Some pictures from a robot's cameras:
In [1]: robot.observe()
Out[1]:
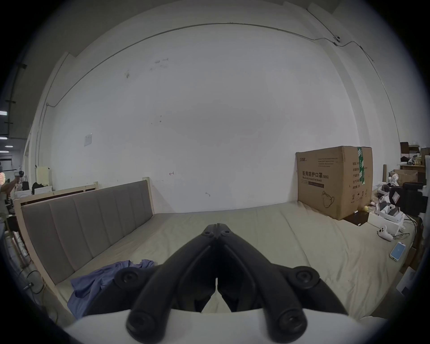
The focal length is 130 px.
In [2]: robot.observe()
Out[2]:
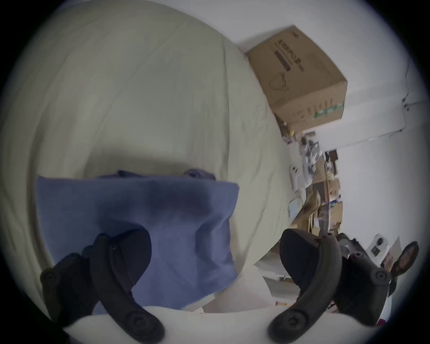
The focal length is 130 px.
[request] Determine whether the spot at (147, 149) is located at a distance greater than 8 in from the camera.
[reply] no
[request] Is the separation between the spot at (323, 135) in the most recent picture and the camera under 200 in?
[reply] yes
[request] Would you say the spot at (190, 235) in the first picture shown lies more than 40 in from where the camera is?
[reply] no
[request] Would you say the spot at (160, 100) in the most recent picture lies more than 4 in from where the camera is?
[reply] yes
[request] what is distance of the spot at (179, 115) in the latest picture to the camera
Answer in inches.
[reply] 7.2 in
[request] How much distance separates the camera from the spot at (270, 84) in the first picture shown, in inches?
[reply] 43.7 in
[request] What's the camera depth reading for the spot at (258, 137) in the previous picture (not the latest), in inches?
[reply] 45.4 in
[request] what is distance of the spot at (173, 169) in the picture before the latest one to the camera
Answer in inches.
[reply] 46.9 in
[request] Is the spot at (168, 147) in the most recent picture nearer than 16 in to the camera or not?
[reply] yes
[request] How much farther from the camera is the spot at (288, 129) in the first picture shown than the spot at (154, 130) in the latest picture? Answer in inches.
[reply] 38.6 in
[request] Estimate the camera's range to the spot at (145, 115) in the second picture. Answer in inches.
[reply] 5.7 in
